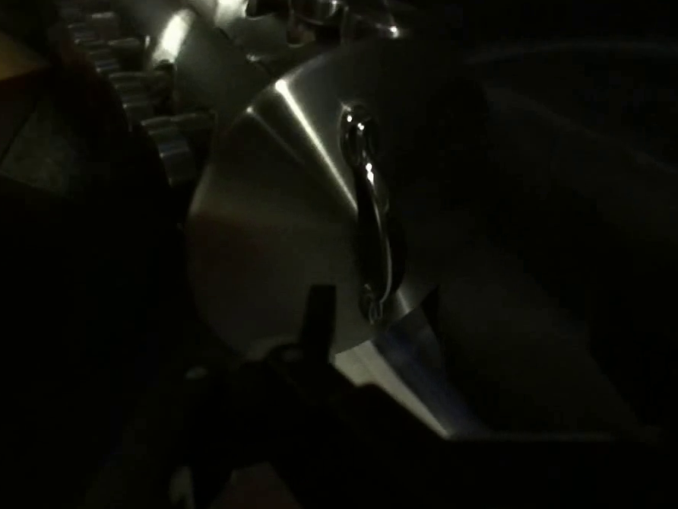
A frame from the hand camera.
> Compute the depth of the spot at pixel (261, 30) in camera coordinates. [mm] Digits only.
322
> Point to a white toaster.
white toaster not visible
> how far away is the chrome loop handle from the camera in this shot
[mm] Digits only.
243
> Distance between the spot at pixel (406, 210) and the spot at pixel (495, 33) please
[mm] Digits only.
289
